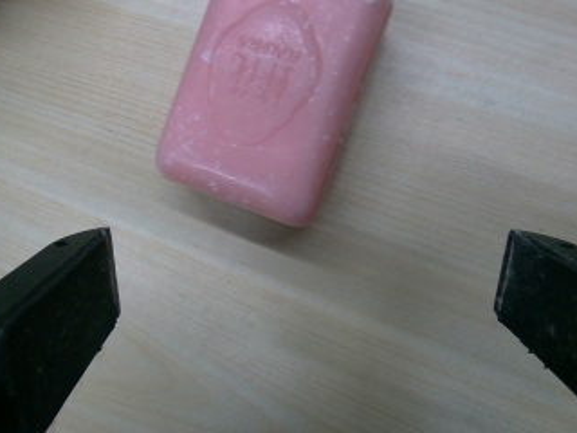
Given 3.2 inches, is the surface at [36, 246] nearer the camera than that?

No.

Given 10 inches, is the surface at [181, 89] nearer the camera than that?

Yes.

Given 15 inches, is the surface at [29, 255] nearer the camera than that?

Yes.

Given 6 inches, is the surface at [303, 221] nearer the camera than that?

Yes.

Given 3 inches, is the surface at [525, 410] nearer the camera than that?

No.

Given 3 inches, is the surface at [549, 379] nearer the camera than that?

No.

